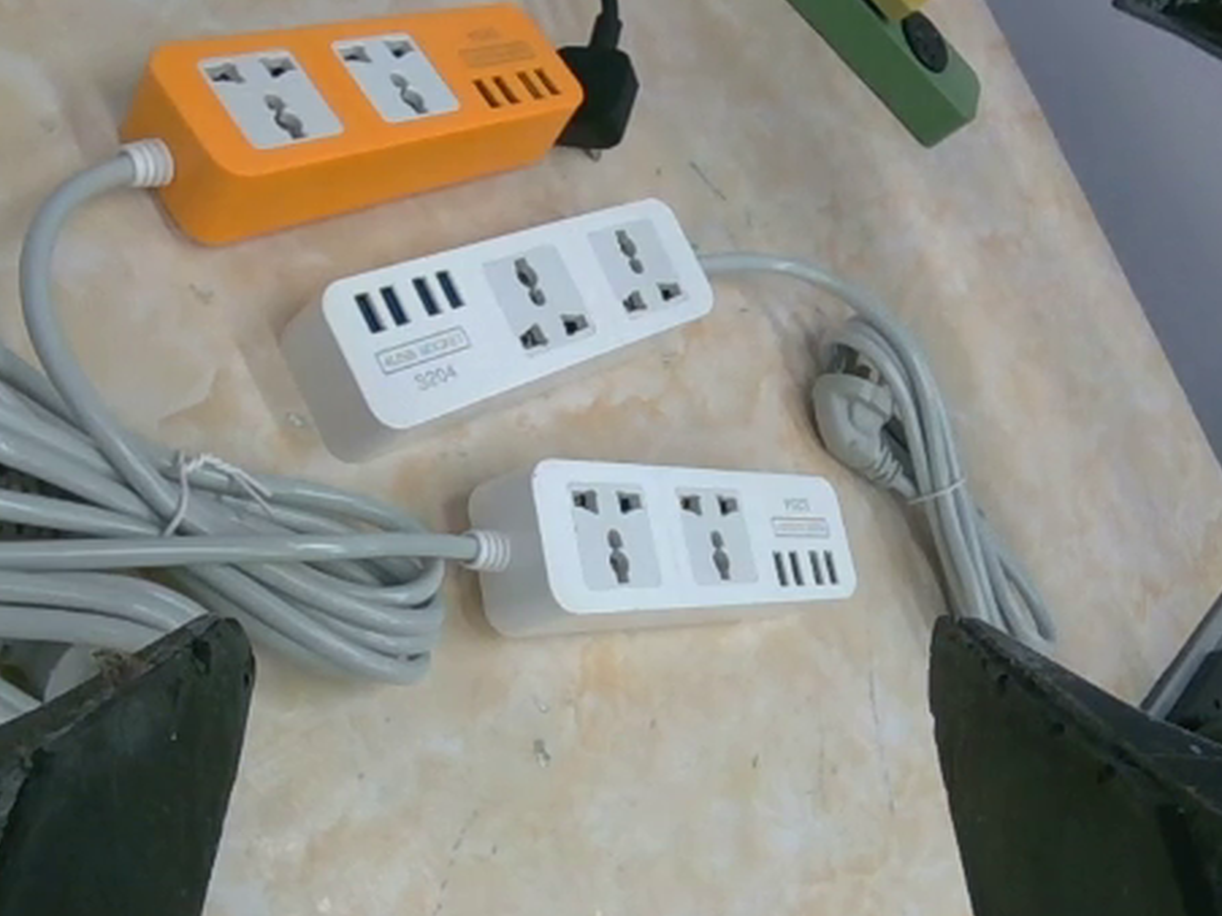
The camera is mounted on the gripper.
Based on the image, is the orange power strip at (315, 123) less than 10 centimeters across? Reply YES or NO.
Answer:
YES
Give the horizontal direction the green power strip at (928, 96) has to move in to be centred in the image.
Answer:
Left
Does sliding the green power strip at (928, 96) across to the orange power strip at (315, 123) bring it closer to the camera or take it farther from the camera?
Answer:
Closer
Must the orange power strip at (315, 123) go left or right to be in the horizontal centre of the picture?
Answer:
Right
